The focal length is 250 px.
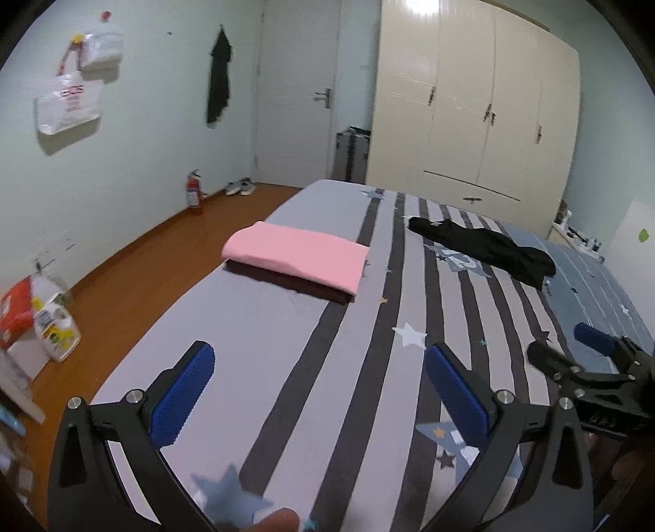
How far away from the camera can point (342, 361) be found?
38.4 cm

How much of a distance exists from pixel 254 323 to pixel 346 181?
5.348 feet

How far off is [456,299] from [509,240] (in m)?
0.364

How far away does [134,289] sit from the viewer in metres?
1.083

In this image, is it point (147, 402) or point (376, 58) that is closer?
point (147, 402)

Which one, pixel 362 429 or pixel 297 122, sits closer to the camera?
pixel 362 429

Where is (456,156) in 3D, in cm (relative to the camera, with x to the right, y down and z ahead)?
(90.5, -75.4, 139.0)

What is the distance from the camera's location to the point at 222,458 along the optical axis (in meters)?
0.234

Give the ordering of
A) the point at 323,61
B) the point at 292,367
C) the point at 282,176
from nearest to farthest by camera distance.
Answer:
the point at 292,367, the point at 323,61, the point at 282,176

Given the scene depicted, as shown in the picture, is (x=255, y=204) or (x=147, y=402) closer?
(x=147, y=402)

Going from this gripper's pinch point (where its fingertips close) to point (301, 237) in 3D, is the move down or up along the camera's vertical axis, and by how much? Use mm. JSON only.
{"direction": "up", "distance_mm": 110}

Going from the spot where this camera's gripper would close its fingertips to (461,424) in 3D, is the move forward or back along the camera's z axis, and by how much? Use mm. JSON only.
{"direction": "back", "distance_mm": 62}

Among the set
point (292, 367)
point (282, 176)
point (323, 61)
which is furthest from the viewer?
point (282, 176)

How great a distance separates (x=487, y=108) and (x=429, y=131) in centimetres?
47.8

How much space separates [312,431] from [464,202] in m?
1.760

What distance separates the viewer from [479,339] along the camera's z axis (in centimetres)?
42.3

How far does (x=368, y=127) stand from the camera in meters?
1.912

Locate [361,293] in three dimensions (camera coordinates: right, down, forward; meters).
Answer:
(0.084, 0.053, 0.524)

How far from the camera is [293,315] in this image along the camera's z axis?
46.1cm

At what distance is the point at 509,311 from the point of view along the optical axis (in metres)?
0.489

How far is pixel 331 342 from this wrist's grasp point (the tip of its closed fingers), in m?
0.298

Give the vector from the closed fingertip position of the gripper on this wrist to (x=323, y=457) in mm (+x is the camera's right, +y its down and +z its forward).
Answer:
(3, 203, 121)

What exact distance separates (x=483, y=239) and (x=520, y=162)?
46.87 inches

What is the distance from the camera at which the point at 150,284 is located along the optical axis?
113.3 centimetres

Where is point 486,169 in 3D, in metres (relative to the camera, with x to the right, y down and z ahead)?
(1.134, -0.679, 1.357)

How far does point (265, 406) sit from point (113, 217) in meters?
1.545

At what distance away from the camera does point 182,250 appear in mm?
1426
